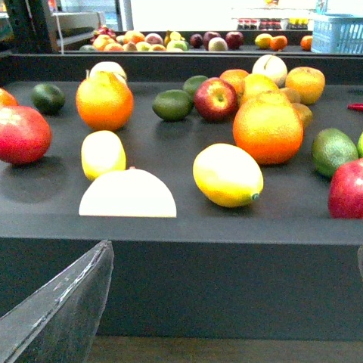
1. With 100 millimeters more along my pointing direction, would I still be short of the lemon at <228, 174>?
yes
